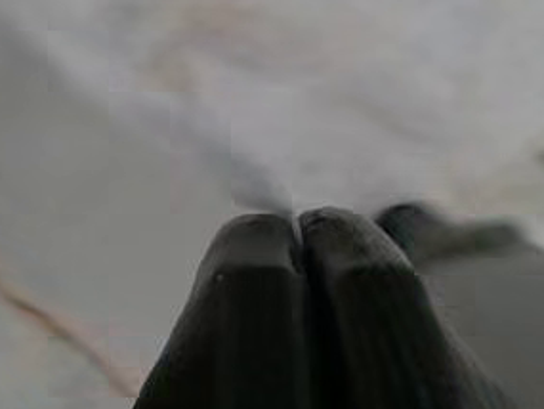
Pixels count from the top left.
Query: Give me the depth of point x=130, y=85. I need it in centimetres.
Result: approx. 67.7 cm
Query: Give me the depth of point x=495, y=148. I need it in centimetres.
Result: approx. 63.9 cm
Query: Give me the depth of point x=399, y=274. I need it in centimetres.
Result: approx. 7.3 cm
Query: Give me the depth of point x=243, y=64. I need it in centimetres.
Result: approx. 66.2 cm
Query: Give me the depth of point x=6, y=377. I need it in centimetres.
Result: approx. 74.5 cm
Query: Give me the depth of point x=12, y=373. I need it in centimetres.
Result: approx. 74.3 cm
